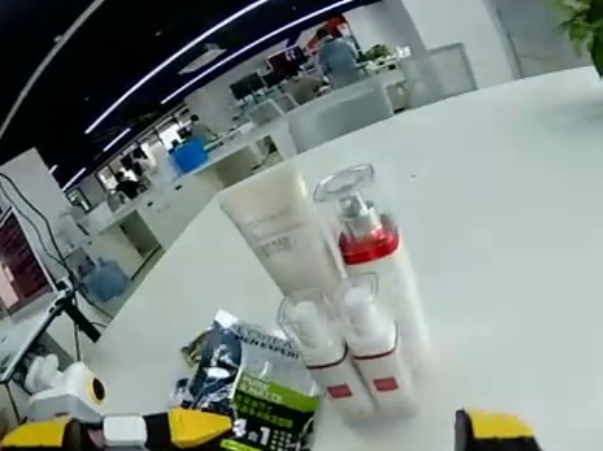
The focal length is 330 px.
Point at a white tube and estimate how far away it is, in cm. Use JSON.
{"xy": [267, 205], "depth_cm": 20.1}
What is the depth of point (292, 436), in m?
0.234
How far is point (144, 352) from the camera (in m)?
0.507
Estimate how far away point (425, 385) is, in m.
0.221
